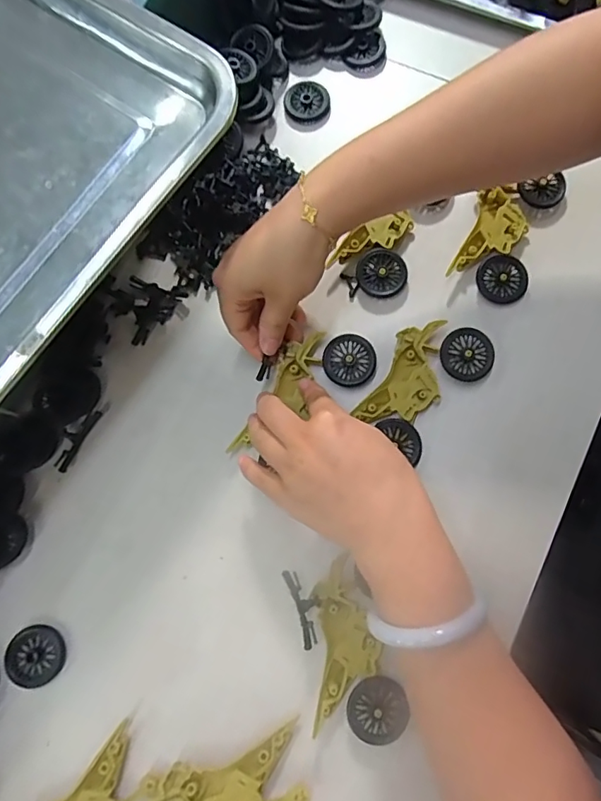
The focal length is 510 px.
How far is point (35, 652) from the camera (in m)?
0.338
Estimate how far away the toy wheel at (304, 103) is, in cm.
42.8
